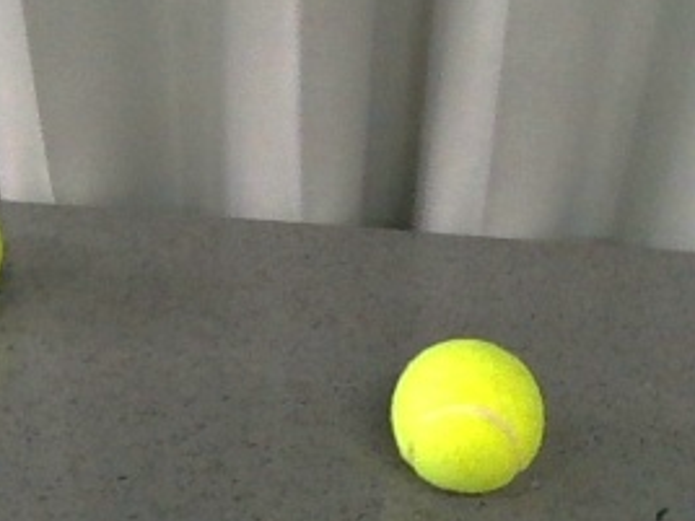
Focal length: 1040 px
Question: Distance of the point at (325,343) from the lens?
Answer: 22.3 inches

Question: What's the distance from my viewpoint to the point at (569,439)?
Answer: 20.1 inches

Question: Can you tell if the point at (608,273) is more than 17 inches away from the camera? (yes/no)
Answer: yes

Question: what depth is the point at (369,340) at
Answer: 22.5 inches

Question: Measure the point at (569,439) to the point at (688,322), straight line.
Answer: 5.3 inches

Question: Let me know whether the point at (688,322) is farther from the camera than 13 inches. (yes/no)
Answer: yes

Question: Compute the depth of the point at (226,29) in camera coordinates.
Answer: 24.0 inches

